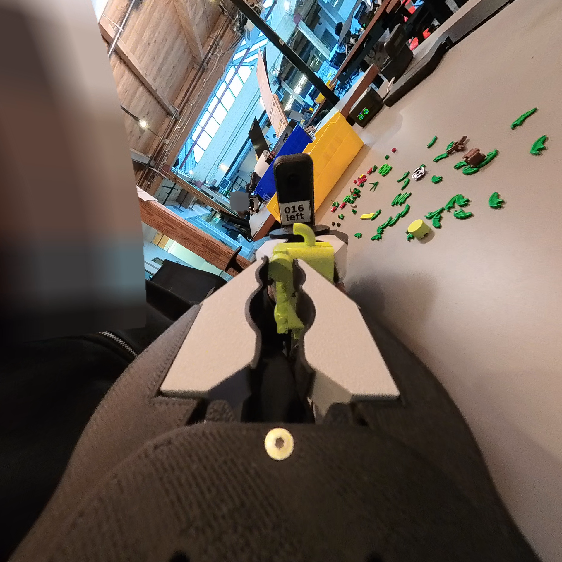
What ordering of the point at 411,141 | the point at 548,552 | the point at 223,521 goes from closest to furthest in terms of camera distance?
the point at 223,521 → the point at 548,552 → the point at 411,141

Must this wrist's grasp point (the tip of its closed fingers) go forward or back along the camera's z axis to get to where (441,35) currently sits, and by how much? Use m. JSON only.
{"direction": "forward", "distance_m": 0.400}

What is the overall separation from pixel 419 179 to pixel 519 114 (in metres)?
0.099

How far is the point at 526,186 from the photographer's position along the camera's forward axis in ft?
0.593

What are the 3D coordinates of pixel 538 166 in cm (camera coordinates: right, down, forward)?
(19.8, -8.7, 18.1)

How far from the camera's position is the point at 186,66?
4.995m

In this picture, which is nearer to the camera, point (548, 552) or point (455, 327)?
point (548, 552)

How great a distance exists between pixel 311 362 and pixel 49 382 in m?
0.247

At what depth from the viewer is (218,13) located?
4.959 meters

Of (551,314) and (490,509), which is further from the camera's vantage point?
(551,314)

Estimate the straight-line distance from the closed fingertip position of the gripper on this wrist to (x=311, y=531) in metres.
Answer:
0.127

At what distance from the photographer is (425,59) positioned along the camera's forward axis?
495 mm

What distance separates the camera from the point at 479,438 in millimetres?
126

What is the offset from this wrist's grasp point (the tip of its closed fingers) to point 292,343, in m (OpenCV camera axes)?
(0.016, 0.102, 0.179)

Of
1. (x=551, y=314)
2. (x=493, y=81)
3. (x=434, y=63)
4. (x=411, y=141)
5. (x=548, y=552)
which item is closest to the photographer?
(x=548, y=552)

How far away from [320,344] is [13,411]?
0.243 meters

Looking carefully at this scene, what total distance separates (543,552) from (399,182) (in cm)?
36.6

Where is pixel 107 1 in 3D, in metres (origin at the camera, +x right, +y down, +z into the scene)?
(-1.302, -2.098, 1.767)

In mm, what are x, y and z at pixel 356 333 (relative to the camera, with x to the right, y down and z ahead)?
(26, 18, 82)

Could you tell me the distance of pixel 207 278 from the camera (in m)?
1.697

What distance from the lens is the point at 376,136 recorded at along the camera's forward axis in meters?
0.552

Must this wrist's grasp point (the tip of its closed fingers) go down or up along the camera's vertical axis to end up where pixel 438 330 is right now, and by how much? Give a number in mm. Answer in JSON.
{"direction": "down", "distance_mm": 51}

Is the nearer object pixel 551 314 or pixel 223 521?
pixel 223 521

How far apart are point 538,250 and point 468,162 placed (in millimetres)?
132

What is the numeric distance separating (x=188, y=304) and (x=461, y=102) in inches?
19.35

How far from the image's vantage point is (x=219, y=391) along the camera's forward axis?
0.065 metres

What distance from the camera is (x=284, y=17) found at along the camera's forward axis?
4.951 meters
